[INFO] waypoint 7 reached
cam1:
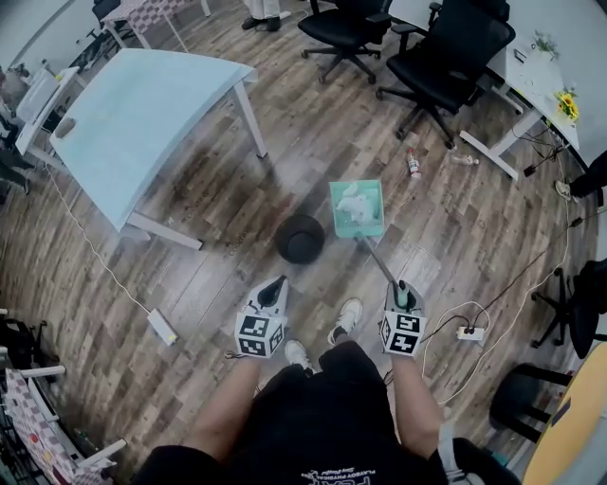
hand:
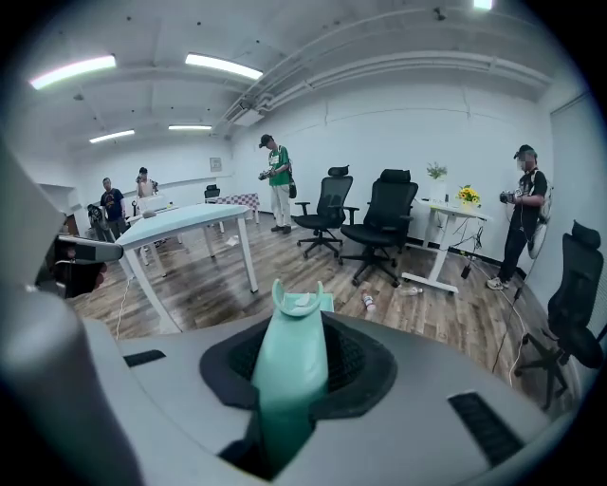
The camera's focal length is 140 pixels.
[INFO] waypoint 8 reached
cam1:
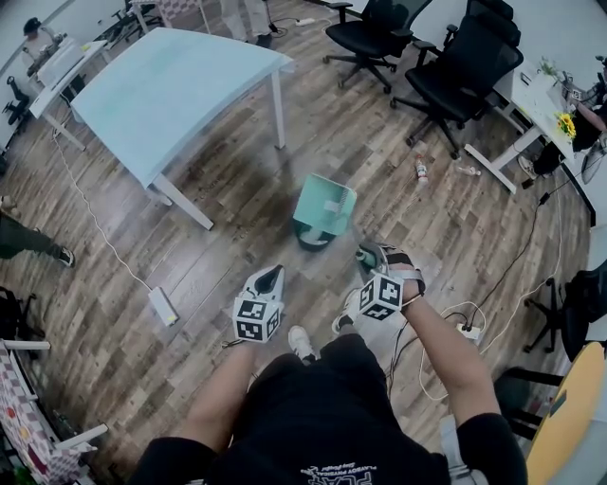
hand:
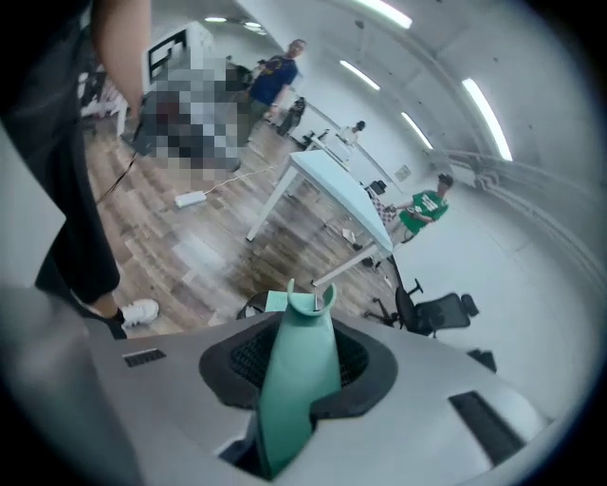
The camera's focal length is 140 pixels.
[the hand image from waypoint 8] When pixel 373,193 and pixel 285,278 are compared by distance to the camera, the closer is pixel 285,278.
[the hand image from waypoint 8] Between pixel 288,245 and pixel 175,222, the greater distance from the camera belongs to pixel 288,245.
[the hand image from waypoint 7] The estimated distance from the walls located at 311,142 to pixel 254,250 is 2.4 m.
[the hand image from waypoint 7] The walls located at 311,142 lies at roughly 2.6 m from the camera.
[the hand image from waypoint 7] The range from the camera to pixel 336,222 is 1.7 m.
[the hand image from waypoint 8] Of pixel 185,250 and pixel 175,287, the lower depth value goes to pixel 175,287.
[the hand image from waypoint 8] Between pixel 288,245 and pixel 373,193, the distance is 2.5 m.
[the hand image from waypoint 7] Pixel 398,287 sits 1.1 m from the camera.
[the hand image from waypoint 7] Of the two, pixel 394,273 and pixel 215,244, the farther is pixel 215,244.
